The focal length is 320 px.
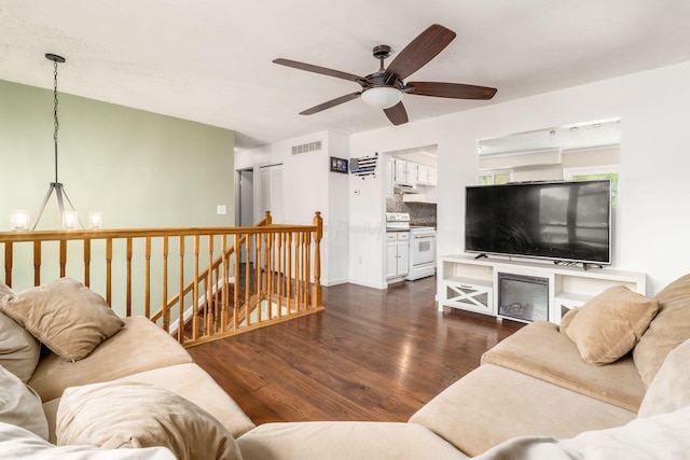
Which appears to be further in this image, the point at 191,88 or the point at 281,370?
the point at 191,88

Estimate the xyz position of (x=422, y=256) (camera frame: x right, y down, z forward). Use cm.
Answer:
(140, 49, 588)

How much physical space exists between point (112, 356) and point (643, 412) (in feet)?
6.56

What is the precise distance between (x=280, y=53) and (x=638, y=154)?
135 inches

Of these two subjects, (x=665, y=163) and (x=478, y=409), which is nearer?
(x=478, y=409)

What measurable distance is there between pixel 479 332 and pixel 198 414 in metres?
2.99

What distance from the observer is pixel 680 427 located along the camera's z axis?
0.48 m

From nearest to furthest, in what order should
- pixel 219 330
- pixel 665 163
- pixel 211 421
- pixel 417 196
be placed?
pixel 211 421 → pixel 665 163 → pixel 219 330 → pixel 417 196

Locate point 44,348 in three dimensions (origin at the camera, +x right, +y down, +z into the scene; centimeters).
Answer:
(-148, 59, 160)

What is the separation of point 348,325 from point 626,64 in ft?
11.5

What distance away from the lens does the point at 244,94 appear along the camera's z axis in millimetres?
3650

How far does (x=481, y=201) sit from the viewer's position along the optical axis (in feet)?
12.5

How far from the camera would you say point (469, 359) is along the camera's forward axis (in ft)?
8.38

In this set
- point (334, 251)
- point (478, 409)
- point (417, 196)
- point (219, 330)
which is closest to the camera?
point (478, 409)

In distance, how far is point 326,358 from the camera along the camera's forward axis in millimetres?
2547

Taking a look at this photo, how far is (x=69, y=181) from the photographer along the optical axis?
12.4 feet

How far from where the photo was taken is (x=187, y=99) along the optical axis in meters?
3.85

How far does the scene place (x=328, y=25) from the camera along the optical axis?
2.33m

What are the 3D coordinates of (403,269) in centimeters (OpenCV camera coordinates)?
(101, 68, 555)

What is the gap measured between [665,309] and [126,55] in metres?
4.05

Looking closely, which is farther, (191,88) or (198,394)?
(191,88)

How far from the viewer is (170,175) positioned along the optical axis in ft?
15.0

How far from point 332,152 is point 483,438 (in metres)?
4.63
